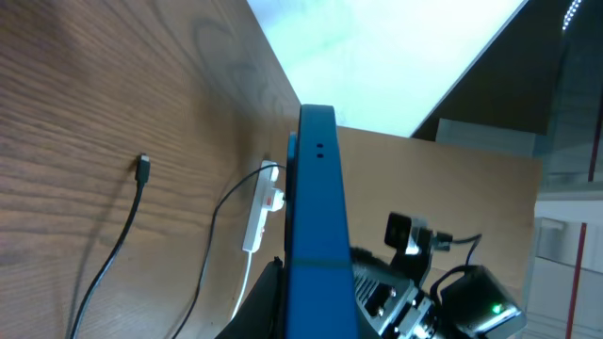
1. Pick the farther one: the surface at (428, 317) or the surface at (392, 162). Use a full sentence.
Between the surface at (428, 317) and the surface at (392, 162), the greater distance from the camera belongs to the surface at (392, 162).
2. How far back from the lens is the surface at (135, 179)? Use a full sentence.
Along the camera's viewing axis, the surface at (135, 179) is 30.1cm out.
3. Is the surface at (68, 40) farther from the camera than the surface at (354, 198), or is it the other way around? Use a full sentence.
Comparing how far the surface at (68, 40) and the surface at (354, 198) are from the camera, the farther is the surface at (354, 198).
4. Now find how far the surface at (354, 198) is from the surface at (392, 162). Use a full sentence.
In the real scene, the surface at (392, 162) and the surface at (354, 198) are separated by 17.5cm, point to point.
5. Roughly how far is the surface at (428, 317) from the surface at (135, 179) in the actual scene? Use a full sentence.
The vector from the surface at (428, 317) to the surface at (135, 179) has a length of 33.8cm.
